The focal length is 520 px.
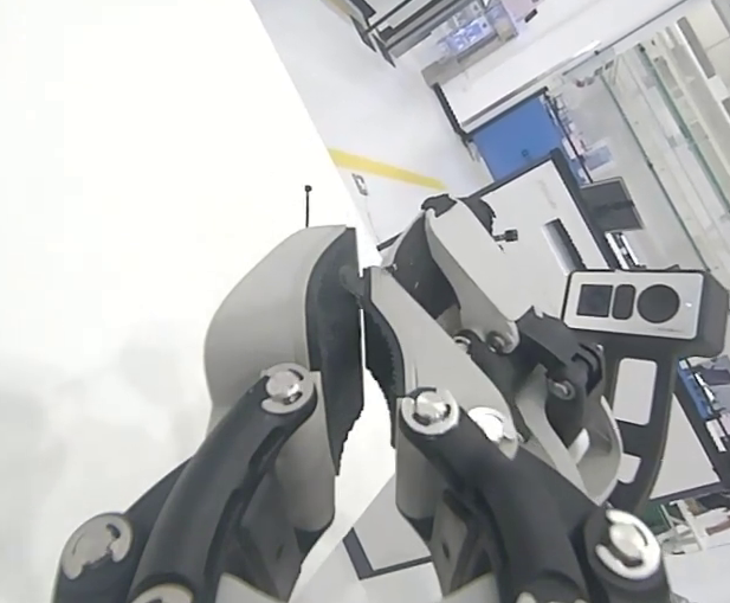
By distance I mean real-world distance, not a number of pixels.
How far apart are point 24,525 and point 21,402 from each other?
45 millimetres

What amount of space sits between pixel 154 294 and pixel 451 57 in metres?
3.820

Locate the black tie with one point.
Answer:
(309,205)

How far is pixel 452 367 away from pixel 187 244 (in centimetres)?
27.3

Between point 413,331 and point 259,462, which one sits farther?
point 413,331

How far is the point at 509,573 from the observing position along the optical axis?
0.224 ft

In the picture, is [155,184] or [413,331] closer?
[413,331]

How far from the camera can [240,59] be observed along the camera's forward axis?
0.501m

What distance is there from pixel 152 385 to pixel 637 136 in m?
4.712

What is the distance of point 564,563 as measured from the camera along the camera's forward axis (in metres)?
0.069

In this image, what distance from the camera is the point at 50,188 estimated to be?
9.96 inches

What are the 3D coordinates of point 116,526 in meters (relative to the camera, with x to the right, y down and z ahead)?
(-0.035, 0.030, 0.076)

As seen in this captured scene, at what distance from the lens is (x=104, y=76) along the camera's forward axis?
1.035 feet

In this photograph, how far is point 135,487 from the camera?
250 millimetres

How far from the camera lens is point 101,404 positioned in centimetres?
24.6

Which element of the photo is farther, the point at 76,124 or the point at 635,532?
the point at 76,124

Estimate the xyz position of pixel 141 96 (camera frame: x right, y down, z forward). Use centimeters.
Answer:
(-15.6, -14.4, 34.1)

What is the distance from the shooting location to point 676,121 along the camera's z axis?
4059 mm
